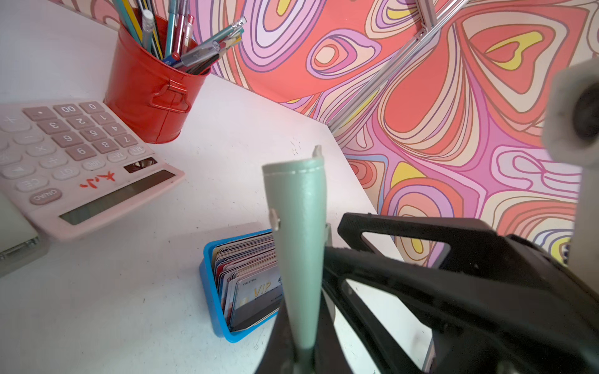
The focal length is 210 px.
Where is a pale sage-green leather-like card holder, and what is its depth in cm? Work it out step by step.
Location: (296, 227)
Endpoints: (292, 160), (314, 344)
Span in pixels = sqrt((314 - 292)^2 + (344 - 160)^2) = 185 px
Physical span ≈ 5.3 cm
Depth = focal length * physical span / span in pixels = 210 * 5.3 / 185 = 6.0 cm
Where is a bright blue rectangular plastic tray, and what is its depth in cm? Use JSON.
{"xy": [207, 284], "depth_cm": 21.6}
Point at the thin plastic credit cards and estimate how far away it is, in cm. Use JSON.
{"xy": [250, 275], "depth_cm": 23.6}
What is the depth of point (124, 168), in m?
0.223
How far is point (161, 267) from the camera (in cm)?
22.2
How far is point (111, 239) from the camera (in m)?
0.206
